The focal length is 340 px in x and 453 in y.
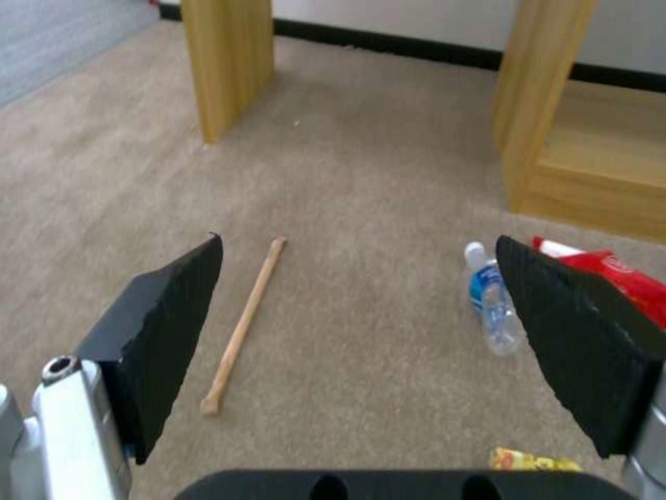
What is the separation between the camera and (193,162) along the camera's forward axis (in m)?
0.729

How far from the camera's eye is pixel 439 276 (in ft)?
1.813

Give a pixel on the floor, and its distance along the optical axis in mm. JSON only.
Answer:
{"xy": [361, 173], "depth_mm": 724}

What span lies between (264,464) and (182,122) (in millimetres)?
692

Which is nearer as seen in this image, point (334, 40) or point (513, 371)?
point (513, 371)

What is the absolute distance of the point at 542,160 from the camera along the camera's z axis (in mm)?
604

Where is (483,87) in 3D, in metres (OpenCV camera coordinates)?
(0.470, -0.379, 1.032)

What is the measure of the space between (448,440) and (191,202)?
1.777 ft

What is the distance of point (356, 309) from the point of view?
50.6cm

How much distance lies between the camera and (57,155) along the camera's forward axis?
72.5 cm

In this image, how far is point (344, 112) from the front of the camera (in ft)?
2.939

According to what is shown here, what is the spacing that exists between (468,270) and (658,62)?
991mm

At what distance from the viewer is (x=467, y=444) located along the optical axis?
0.394 m

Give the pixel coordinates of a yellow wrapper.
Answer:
(531,459)

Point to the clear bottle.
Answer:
(494, 309)

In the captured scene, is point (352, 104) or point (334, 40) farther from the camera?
point (334, 40)

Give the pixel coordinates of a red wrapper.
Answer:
(610, 273)

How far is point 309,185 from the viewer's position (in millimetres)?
690

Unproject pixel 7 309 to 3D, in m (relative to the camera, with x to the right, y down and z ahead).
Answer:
(-0.480, 0.067, 0.481)

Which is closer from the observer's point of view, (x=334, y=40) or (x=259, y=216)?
(x=259, y=216)

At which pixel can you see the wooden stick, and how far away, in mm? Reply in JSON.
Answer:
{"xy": [242, 326], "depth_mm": 469}

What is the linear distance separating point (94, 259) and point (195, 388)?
282 millimetres
